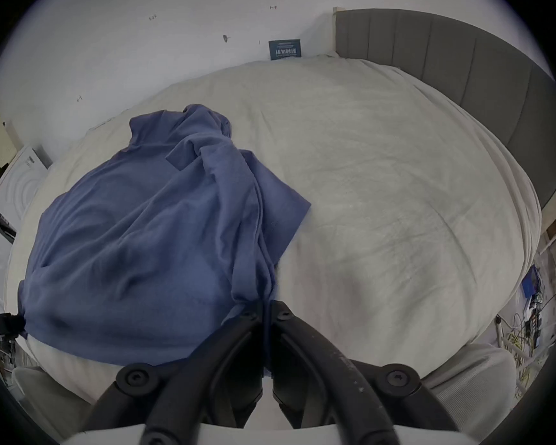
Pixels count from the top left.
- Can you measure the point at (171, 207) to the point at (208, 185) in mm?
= 46
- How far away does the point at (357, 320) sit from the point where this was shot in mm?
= 110
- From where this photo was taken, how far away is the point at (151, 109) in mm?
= 406
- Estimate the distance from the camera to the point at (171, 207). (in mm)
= 167
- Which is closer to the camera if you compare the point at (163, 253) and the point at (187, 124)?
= point at (163, 253)
